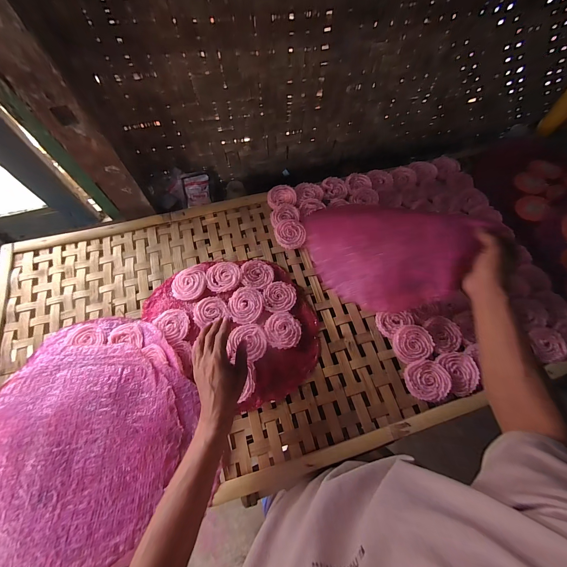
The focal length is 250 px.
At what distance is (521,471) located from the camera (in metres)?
0.260

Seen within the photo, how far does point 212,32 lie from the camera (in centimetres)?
48.5

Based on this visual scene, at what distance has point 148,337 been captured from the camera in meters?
0.506

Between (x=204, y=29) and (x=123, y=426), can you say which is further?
(x=204, y=29)

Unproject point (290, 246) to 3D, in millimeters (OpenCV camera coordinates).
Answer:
(17, -90, 610)

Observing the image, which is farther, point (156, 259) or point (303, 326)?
point (156, 259)

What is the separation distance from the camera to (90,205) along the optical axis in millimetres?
678

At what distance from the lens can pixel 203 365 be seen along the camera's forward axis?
0.403 metres

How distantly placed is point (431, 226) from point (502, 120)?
729 millimetres

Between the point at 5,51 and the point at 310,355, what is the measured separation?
0.695 meters

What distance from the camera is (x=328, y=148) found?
0.794 metres

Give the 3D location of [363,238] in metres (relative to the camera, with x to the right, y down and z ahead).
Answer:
(0.160, -0.090, 0.505)

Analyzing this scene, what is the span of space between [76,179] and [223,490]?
718 millimetres

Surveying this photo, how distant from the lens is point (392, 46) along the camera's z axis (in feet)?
1.866

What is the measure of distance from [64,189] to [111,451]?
0.597 metres

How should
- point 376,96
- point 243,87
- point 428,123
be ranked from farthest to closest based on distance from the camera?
point 428,123
point 376,96
point 243,87

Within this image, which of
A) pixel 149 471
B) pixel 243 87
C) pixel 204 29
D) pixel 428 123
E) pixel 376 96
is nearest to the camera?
pixel 149 471

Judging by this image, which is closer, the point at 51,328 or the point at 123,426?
the point at 123,426

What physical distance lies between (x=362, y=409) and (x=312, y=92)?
727 mm

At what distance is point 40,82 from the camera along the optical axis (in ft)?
1.394

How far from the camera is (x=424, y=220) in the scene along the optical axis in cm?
48.8

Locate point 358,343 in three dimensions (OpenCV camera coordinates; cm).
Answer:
(15.5, 12.3, 51.9)

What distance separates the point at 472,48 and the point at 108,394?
1.088 m
